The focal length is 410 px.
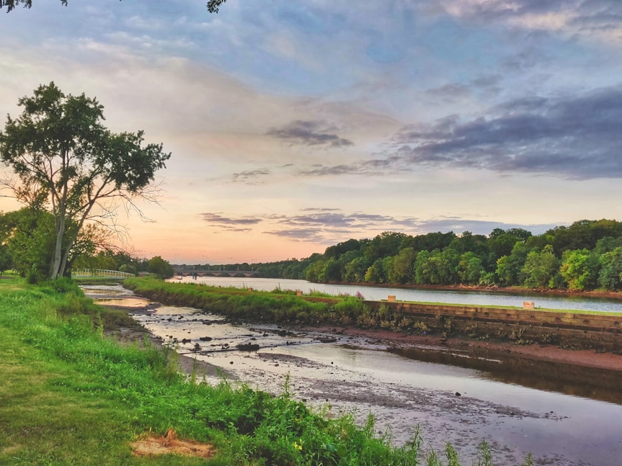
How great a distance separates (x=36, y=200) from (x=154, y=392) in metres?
33.3

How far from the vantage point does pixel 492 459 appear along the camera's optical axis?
8.45 meters

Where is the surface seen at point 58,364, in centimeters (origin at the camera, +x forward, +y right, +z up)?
(931, -581, -302)

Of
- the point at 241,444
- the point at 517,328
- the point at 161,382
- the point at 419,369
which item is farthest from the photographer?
the point at 517,328

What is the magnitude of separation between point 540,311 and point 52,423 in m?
22.5

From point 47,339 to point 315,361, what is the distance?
10.5m

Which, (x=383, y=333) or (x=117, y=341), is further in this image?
(x=383, y=333)

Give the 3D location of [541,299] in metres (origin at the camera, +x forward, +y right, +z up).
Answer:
(61.78, 33.53, -9.69)

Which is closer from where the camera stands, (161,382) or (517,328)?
(161,382)

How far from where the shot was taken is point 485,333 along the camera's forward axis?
22.8m

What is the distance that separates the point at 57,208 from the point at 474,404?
32.2 metres

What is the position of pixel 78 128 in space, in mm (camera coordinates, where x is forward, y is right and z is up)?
(29730, -16977, 7626)

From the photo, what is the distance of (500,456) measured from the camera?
8.69 metres

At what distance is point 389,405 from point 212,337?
14.3m

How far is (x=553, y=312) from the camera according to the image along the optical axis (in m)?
21.5

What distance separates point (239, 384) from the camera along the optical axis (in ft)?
42.1

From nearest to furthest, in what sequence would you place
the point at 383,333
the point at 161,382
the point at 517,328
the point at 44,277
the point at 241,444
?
the point at 241,444 < the point at 161,382 < the point at 517,328 < the point at 383,333 < the point at 44,277

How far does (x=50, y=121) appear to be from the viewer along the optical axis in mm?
29316

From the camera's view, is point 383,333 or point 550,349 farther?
point 383,333

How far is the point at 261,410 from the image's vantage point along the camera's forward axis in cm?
741

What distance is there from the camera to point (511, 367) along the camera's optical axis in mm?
17881

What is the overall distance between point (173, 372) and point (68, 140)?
87.5 ft

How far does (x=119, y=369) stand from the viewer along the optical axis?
938 centimetres
